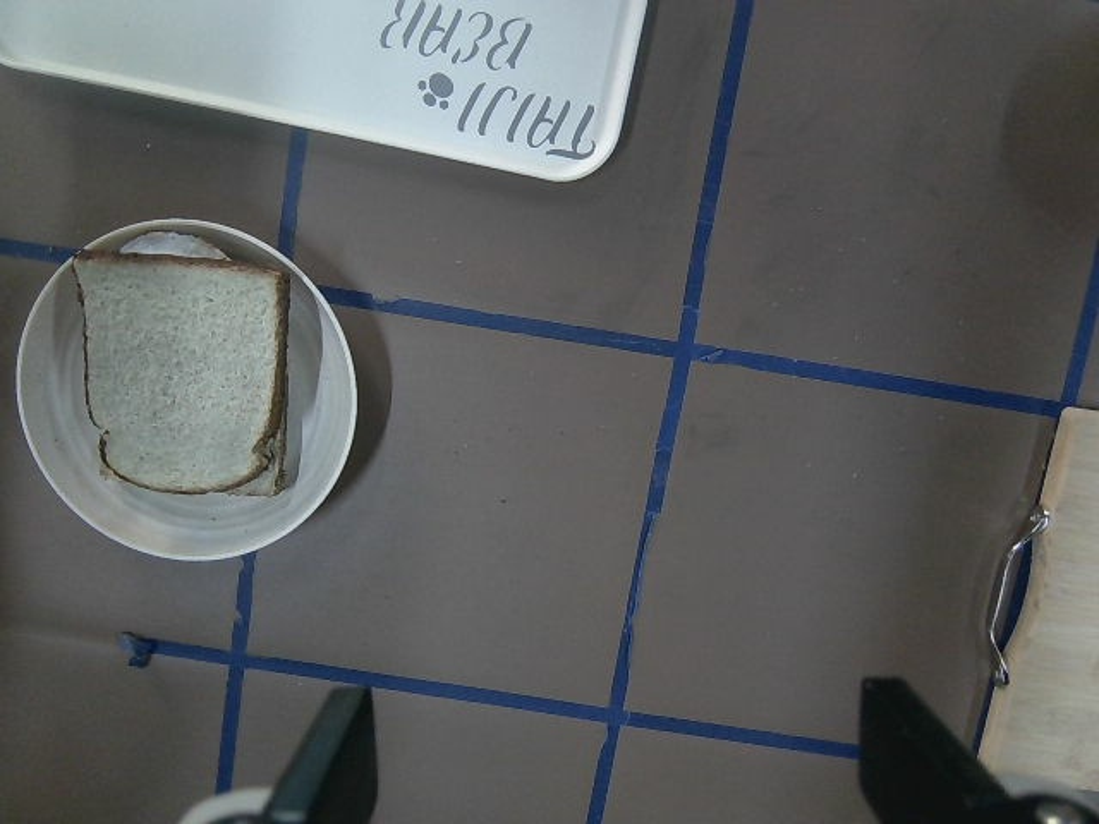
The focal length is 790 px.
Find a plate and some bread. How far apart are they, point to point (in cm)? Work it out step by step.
Plate: at (189, 527), depth ~ 49.5 cm
Bread: at (184, 333), depth ~ 44.4 cm
Gap in the image plane ~ 11.8 cm
Depth gap = 49.5 - 44.4 = 5.1 cm
Distance = sqrt(gap in the image plane**2 + depth gap**2) = sqrt(11.8**2 + 5.1**2) = 12.9 cm
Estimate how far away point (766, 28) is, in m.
0.458
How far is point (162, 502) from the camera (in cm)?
49.7
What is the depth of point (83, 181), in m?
0.475
